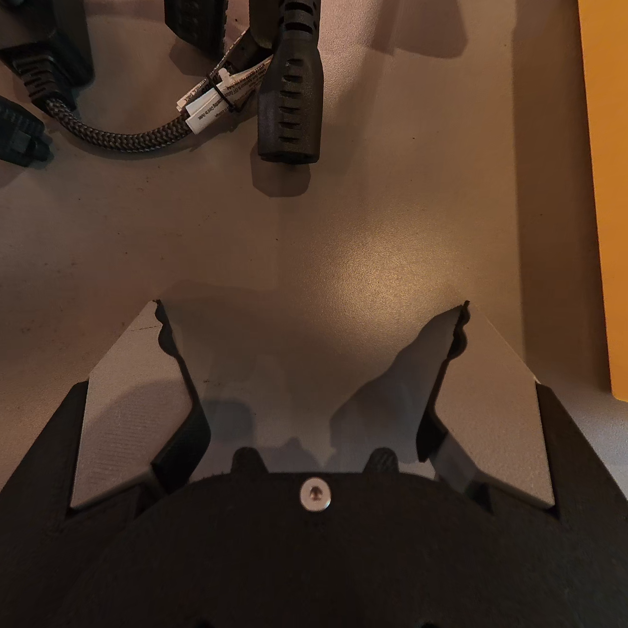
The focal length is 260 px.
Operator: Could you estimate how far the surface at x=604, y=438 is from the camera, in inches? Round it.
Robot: Estimated at 5in.
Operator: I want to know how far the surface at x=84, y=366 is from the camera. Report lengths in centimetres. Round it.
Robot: Depth: 13cm.
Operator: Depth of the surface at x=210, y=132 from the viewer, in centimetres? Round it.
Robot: The camera is 15cm from the surface at x=210, y=132.
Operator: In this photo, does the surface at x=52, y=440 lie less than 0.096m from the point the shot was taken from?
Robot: yep
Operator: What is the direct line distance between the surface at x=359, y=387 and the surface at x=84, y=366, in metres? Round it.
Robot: Close to 0.14m.
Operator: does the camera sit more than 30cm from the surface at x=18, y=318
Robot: nope
